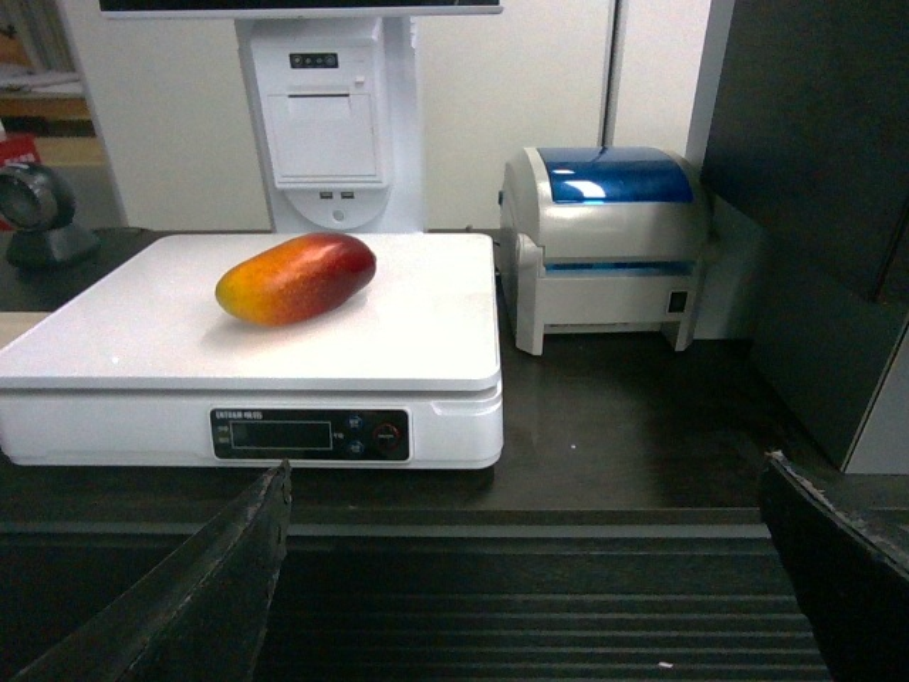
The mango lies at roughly 40.3 centimeters from the camera.
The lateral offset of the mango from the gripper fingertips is 13.1 centimeters to the left.
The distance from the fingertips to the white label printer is 43.1 centimeters.
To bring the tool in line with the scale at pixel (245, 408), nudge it left.
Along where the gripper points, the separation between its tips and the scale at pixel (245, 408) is 22.4 centimeters.
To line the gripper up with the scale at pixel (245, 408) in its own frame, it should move 15.6 centimeters to the left and 14.7 centimeters down.
